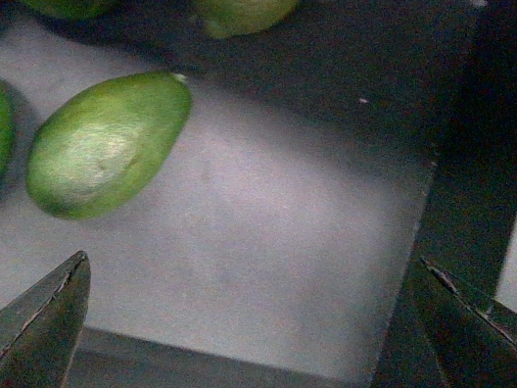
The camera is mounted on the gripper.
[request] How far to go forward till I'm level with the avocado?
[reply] 0.074 meters
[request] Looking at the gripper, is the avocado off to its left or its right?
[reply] Left
